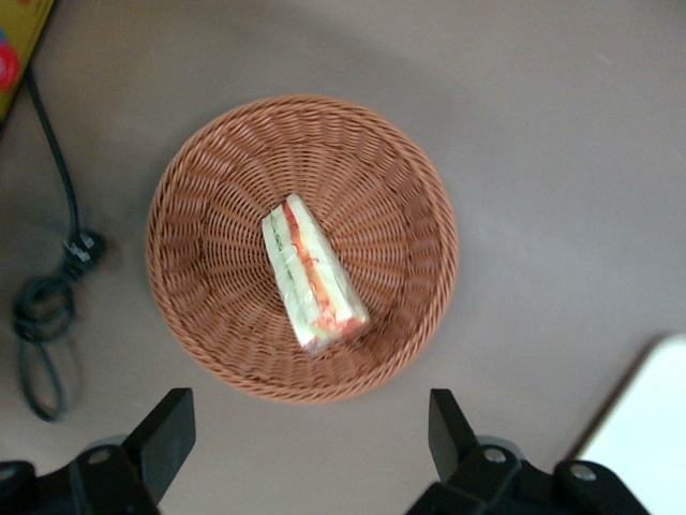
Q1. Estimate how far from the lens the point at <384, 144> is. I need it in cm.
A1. 38.1 centimeters

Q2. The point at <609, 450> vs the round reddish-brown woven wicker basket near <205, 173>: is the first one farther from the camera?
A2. yes

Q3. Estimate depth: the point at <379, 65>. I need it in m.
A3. 0.418 meters

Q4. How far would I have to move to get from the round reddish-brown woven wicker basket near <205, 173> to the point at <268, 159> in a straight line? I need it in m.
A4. 0.063 meters

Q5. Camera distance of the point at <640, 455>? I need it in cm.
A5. 47.7 centimeters

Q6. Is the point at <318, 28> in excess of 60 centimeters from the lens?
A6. no

